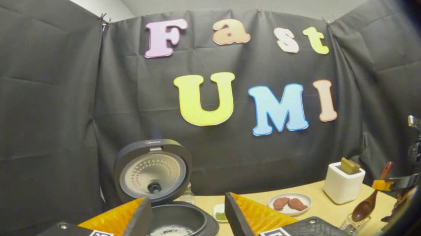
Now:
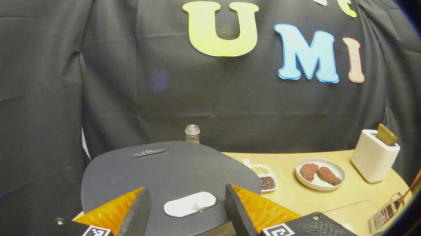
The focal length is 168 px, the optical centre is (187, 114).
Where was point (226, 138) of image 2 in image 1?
[214, 185]
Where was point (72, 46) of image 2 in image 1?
[87, 114]
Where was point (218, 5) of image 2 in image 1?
[201, 78]
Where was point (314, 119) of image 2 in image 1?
[289, 162]
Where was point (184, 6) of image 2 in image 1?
[175, 81]
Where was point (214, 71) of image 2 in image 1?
[202, 134]
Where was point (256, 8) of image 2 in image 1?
[232, 77]
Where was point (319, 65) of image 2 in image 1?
[288, 117]
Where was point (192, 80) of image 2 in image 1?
[185, 144]
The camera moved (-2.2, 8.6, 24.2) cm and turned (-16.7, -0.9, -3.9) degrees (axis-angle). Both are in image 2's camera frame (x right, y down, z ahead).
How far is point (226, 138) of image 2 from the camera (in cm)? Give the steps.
Match in image 1: (214, 185)
Lens distortion: too large to triangulate
Depth by eye ≈ 76.1 cm
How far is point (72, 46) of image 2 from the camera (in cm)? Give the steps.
Match in image 1: (87, 114)
Lens distortion: too large to triangulate
Depth by eye ≈ 65.6 cm
